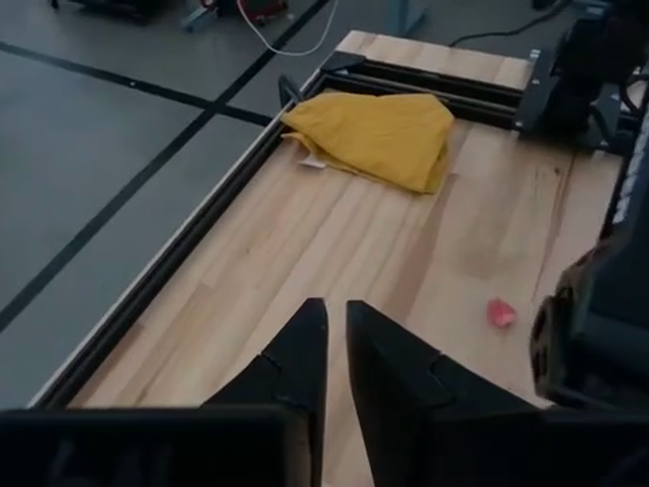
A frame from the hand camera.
Q1. Please identify which of the spot at pixel 576,372 and the spot at pixel 330,175 is nearest the camera. Reply in plain English.
A1. It's the spot at pixel 576,372.

Q2. Distance from camera to the spot at pixel 47,107 minus distance to the spot at pixel 644,273: what is it, in cm? Reply in plain English.
A2. 205.4 cm farther.

Q3. Range to the spot at pixel 460,34, in cm? Reply in plain English.
A3. That's 256.3 cm.

Q4. What's the distance from my viewpoint to the spot at pixel 345,156, in cm? Reply in plain English.
A4. Roughly 62.4 cm.

Q5. Along the viewing direction, how far away is the spot at pixel 625,69, in cm? Reply in plain English.
A5. I'd say 53.9 cm.

